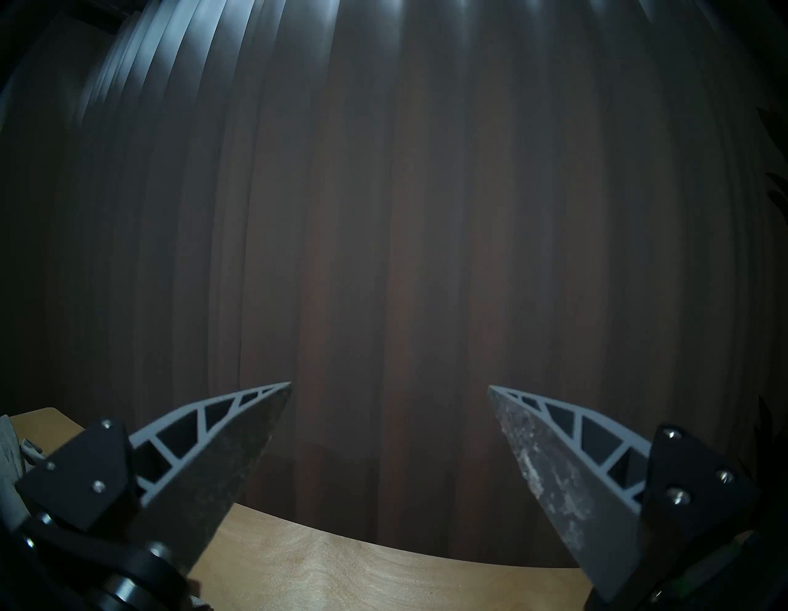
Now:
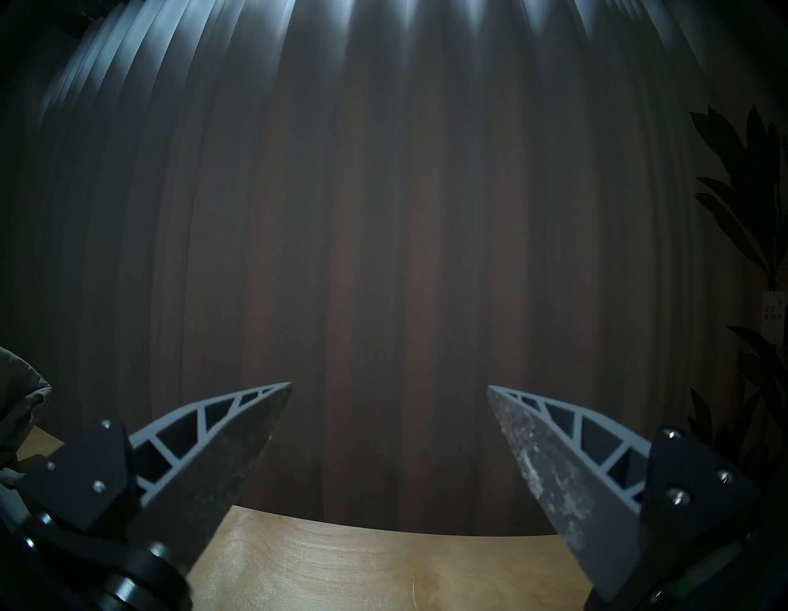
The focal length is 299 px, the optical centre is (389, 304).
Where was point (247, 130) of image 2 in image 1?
[301, 121]
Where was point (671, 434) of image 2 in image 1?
on the gripper
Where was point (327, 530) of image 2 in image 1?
[410, 560]
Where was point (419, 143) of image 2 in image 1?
[485, 129]
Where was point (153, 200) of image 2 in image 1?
[208, 195]
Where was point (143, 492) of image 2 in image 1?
on the gripper
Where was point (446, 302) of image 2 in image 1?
[515, 301]
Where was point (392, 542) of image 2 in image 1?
[482, 576]
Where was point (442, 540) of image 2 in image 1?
[534, 572]
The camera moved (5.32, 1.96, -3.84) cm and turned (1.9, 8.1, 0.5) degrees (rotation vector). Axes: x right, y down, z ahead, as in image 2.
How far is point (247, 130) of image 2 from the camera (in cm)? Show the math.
Match in image 1: (301, 121)
Lens distortion: too large to triangulate
Estimated depth ≈ 90.3 cm
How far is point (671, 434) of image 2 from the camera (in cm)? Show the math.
Match in image 1: it moves with the camera, so can't triangulate
Estimated depth ≈ 5.0 cm
